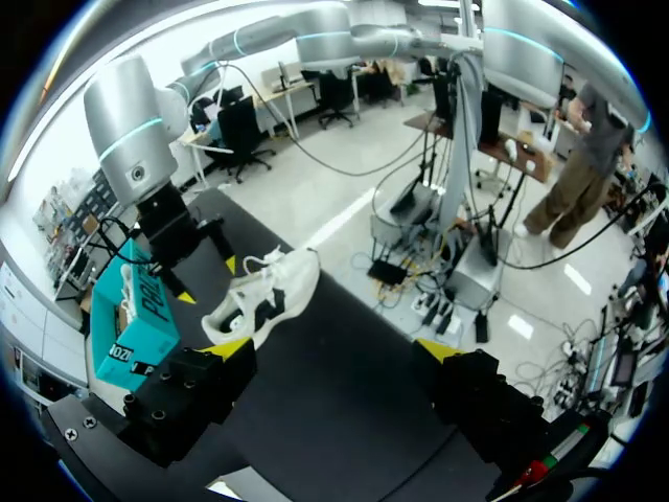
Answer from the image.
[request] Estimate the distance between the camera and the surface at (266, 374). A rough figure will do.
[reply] About 38 cm
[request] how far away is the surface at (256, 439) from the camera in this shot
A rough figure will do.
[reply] About 30 cm
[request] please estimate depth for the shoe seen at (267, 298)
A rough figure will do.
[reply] About 40 cm
